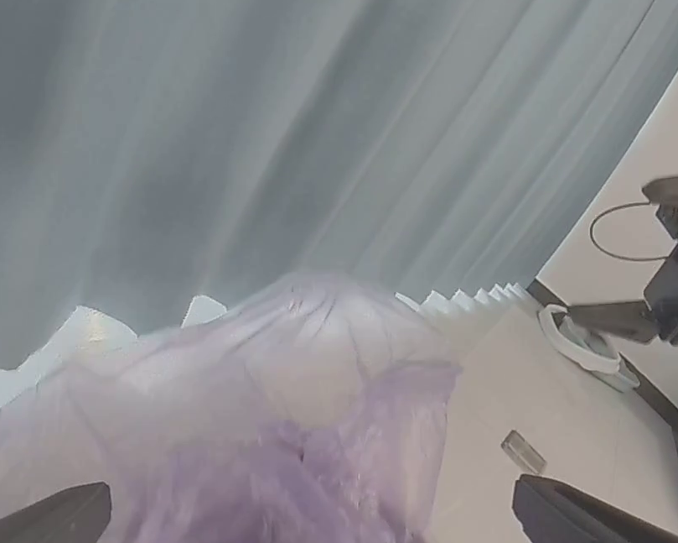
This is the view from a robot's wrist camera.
I need the actual distance from the point at (7, 114) to the point at (494, 354), not the on-screen one. Roughly is fine.
around 131 cm
Could you estimate how far the point at (85, 262) is from the camera? Roughly is fine.
around 46 cm
The point at (50, 331) — depth? Roughly is fine.
around 45 cm
I'd like to know the distance between the point at (50, 331) and the point at (457, 232). Roughly is fine.
around 89 cm
is the point at (121, 268) more distant from the lens than the point at (7, 114)
yep
